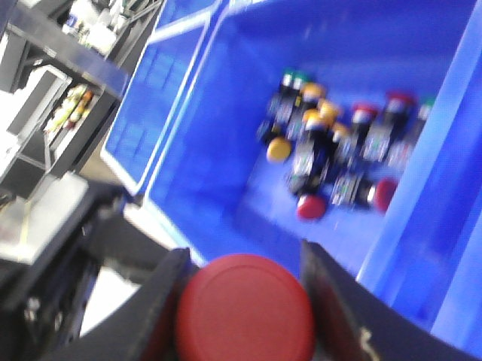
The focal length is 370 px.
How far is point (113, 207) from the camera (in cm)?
19.4
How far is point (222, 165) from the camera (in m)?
0.617
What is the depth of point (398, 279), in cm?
21.6
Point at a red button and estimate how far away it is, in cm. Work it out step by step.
Pixel: (245, 310)
Edge pixels: (178, 307), (310, 307)
Apparent size = 310 - 178 = 132 px
True size: about 3.3 cm
Depth = focal length * true size / apparent size = 370 * 3.3 / 132 = 9.2 cm
